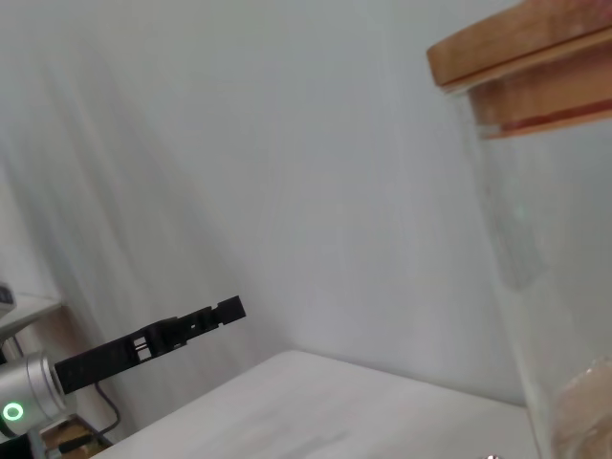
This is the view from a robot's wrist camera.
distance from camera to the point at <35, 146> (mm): 1435
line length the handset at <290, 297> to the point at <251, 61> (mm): handset not found
